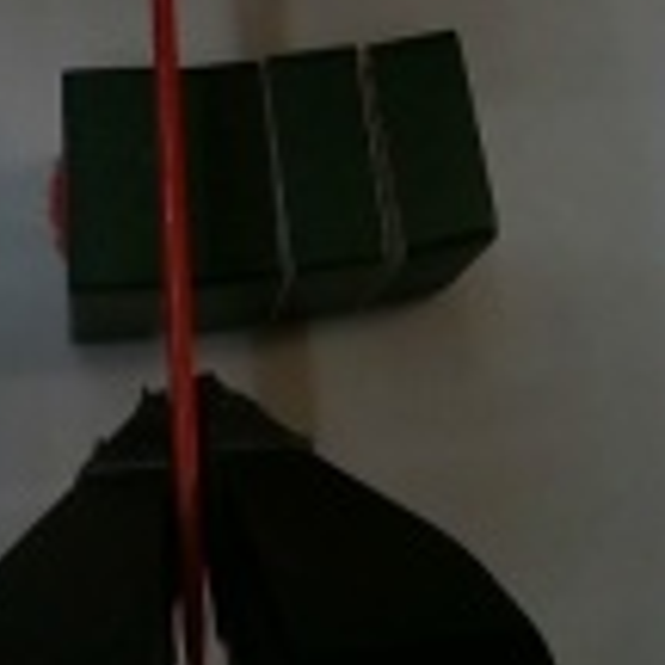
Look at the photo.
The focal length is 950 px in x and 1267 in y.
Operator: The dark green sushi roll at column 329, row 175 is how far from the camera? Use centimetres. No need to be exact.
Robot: 19 centimetres
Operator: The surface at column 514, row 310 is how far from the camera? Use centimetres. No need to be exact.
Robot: 23 centimetres
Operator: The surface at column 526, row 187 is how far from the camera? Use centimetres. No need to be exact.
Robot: 24 centimetres
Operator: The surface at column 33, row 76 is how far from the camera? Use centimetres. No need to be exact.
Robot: 22 centimetres
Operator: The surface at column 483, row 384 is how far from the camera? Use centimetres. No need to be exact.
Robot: 23 centimetres
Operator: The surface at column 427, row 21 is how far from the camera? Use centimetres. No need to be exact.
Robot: 24 centimetres
